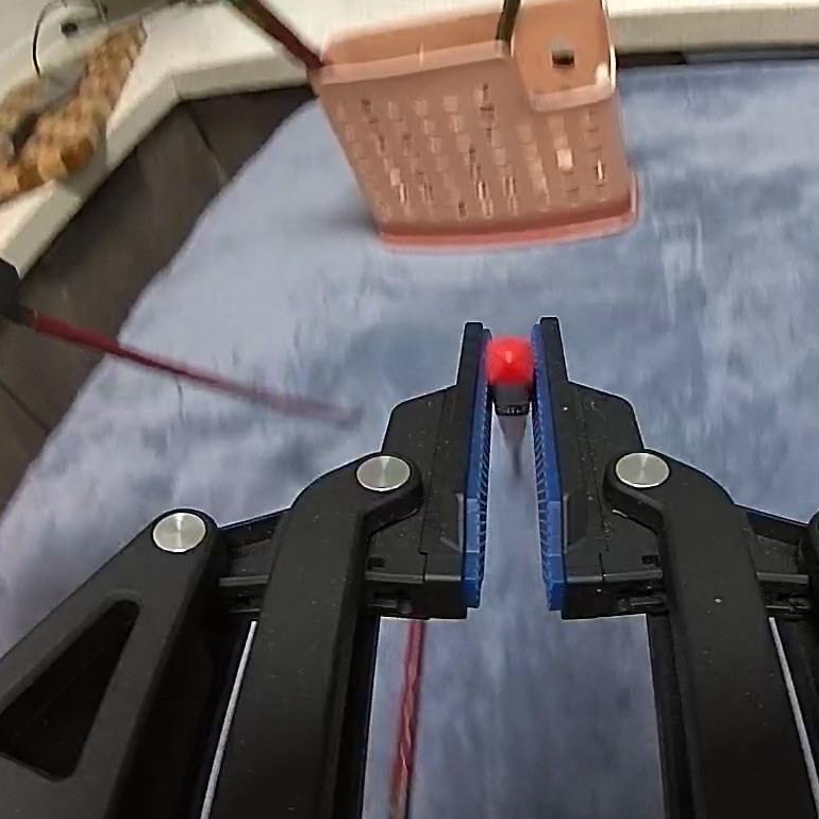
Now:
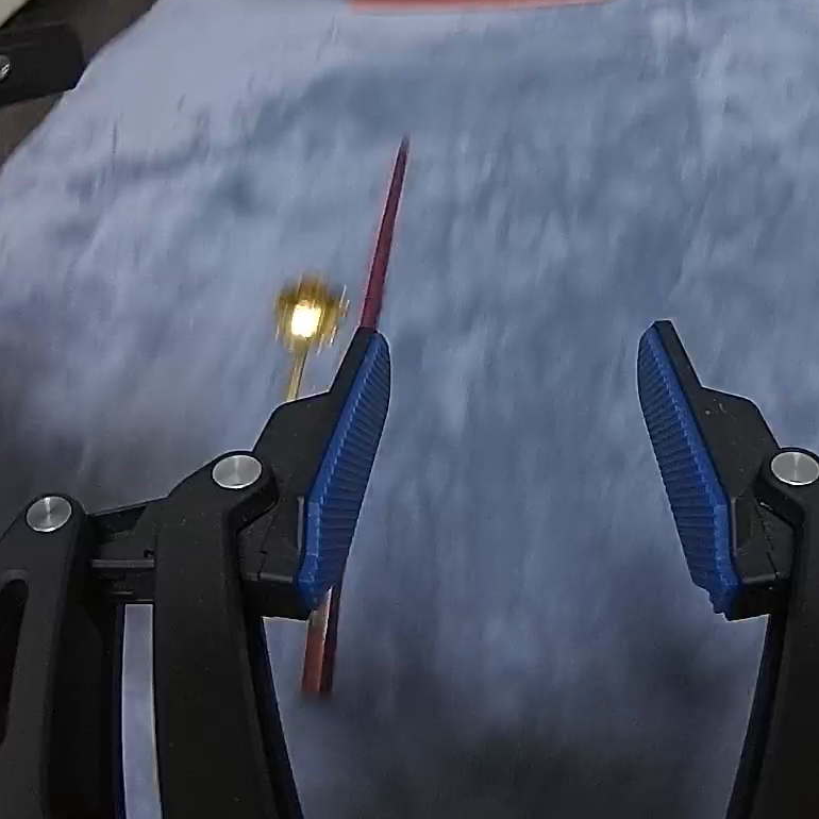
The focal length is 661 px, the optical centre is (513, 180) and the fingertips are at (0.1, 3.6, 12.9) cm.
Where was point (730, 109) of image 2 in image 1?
[733, 360]
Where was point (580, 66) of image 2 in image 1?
[597, 315]
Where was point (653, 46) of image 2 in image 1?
[664, 288]
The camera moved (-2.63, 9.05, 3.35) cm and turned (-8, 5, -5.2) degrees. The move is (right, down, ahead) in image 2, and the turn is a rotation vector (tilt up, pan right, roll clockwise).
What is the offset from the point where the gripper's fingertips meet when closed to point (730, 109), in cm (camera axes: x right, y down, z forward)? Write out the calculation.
Match in image 1: (733, 360)
Lens distortion: too large to triangulate
Depth ≈ 30.7 cm
Right of the camera ≈ 10.5 cm
Down from the camera ≈ -3.5 cm
Offset = (right, down, depth) - fingertips = (10.5, -3.5, 30.7) - (0.1, 3.6, 12.9) = (10.4, -7.1, 17.8) cm
Between the fingers? no
